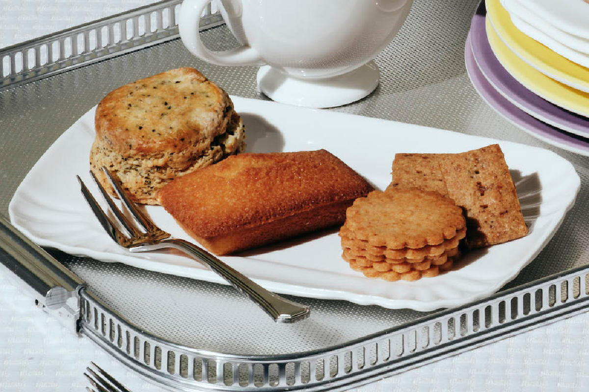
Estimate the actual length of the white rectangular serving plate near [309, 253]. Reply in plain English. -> The overall length of the white rectangular serving plate near [309, 253] works out to 248 mm.
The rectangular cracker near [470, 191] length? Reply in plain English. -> At its longest, the rectangular cracker near [470, 191] measures roughly 66 mm.
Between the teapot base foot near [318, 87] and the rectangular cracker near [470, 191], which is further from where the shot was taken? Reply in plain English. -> Measured from the camera, the farther of the rectangular cracker near [470, 191] and the teapot base foot near [318, 87] is the teapot base foot.
